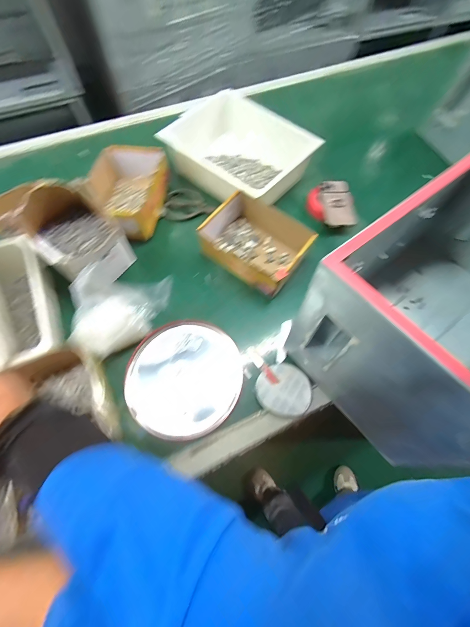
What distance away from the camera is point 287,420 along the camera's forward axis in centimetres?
56.1

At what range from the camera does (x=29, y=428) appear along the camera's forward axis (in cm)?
31.2

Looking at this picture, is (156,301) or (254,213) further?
(254,213)

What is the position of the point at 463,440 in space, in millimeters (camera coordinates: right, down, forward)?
(273, 151, 333)

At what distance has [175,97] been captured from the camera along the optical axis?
1173 millimetres

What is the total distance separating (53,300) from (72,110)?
819 mm

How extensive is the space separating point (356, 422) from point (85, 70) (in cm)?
180.6

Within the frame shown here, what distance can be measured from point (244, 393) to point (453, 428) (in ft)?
1.174

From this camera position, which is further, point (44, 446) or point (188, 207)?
point (188, 207)

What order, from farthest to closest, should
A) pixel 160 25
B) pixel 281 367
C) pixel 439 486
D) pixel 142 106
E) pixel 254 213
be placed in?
pixel 142 106 → pixel 160 25 → pixel 254 213 → pixel 281 367 → pixel 439 486

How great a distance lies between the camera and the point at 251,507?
1.070 meters

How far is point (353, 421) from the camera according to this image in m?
0.545

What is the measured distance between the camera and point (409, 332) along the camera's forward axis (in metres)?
0.319

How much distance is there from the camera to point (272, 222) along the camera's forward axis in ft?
2.451

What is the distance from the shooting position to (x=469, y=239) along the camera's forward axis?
0.696 metres

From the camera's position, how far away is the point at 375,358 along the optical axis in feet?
1.273

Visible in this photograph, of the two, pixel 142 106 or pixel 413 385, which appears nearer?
pixel 413 385

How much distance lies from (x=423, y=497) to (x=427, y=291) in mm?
627

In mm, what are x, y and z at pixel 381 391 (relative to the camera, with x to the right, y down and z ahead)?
(220, 117, 417)

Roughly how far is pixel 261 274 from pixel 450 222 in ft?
1.636

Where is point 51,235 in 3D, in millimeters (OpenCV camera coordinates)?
(-395, -167, 601)

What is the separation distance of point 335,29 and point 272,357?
1.449 meters

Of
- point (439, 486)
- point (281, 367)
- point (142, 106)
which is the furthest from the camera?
point (142, 106)
